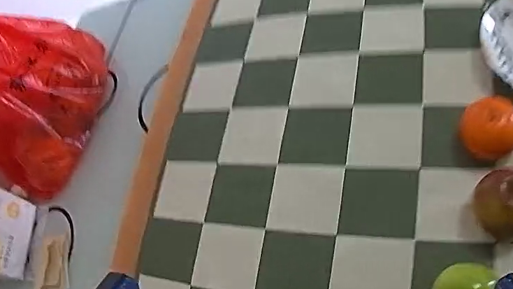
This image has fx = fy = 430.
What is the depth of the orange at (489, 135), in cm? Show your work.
Actual size ≈ 6.2 cm
Opposite edges: (489, 96), (489, 161)
Size in the image = 161 - 96 = 65 px
Depth = focal length * actual size / size in the image = 430 * 6.2 / 65 = 41.0 cm
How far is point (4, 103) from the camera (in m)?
0.498
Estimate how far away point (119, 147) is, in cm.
57.8
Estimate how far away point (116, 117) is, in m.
0.610
